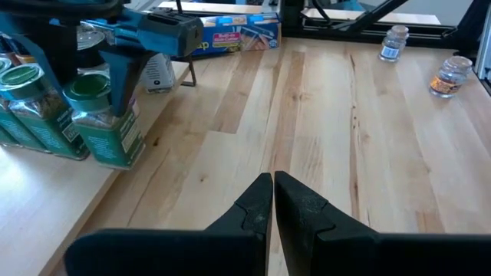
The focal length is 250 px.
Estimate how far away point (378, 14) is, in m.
0.508
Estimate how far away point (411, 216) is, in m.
0.285
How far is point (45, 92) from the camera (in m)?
0.239
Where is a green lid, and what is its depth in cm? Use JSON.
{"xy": [87, 90], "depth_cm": 21.9}
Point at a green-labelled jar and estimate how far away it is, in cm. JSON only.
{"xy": [14, 130], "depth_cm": 28.0}
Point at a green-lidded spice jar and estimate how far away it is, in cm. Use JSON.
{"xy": [110, 133], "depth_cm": 24.3}
